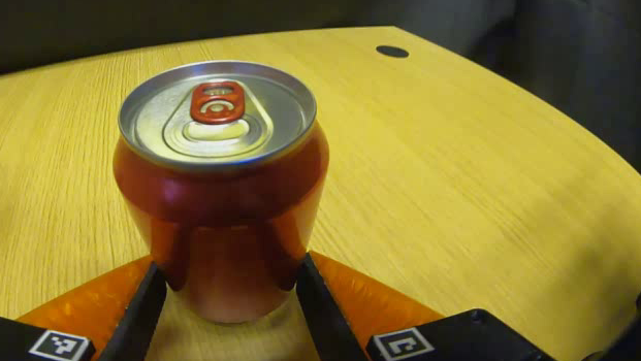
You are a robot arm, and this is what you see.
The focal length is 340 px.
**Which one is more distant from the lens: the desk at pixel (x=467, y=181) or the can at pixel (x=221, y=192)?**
That's the desk.

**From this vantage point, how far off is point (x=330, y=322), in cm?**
About 10.1 cm.

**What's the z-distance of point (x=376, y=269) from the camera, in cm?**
Estimated at 18.3 cm.

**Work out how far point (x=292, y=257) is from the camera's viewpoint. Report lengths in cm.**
10.9 cm.

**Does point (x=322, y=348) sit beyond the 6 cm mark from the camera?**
Yes

